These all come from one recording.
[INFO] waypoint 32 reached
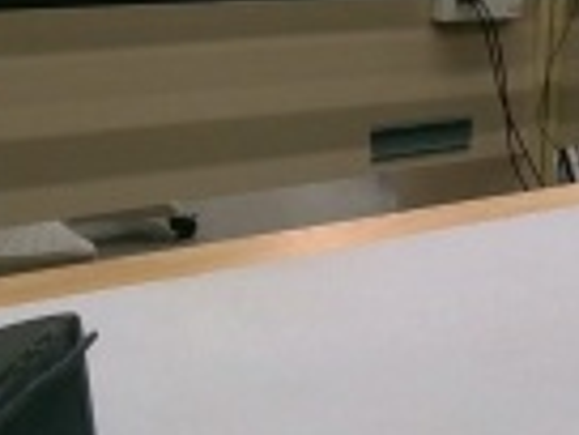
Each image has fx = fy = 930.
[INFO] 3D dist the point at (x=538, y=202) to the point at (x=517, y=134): 1.18 m
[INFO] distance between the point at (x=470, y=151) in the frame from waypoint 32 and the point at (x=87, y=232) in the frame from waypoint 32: 0.90 m
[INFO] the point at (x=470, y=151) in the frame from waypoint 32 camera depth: 1.75 m
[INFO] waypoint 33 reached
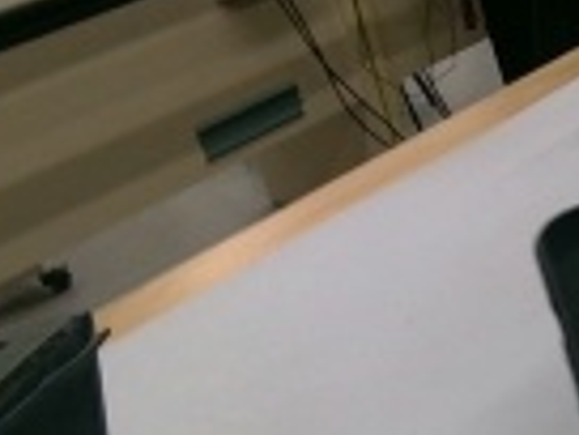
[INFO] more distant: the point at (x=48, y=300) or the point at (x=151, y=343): the point at (x=48, y=300)
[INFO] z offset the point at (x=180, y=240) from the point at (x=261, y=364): 1.88 m
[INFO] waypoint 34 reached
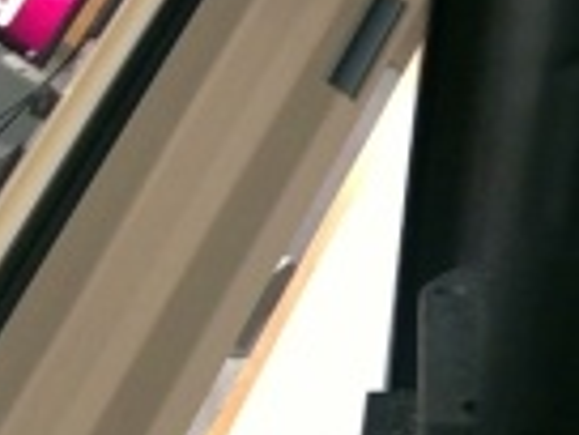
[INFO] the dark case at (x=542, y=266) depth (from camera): 0.07 m
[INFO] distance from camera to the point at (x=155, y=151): 1.51 m
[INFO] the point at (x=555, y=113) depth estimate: 0.07 m
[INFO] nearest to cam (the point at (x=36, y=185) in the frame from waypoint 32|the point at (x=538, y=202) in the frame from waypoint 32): the point at (x=538, y=202) in the frame from waypoint 32
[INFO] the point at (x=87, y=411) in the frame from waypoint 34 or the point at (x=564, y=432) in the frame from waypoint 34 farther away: the point at (x=87, y=411) in the frame from waypoint 34
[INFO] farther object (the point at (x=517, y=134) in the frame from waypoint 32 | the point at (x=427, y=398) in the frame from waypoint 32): the point at (x=517, y=134) in the frame from waypoint 32
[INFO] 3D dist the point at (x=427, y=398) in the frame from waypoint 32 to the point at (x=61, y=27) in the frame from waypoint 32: 1.20 m
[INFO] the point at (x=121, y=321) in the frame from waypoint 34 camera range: 1.49 m
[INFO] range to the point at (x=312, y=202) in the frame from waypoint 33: 0.62 m
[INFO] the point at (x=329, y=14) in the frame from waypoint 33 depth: 1.70 m
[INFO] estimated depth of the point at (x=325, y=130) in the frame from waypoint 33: 1.74 m
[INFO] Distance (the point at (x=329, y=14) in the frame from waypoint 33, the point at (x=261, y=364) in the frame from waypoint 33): 1.37 m
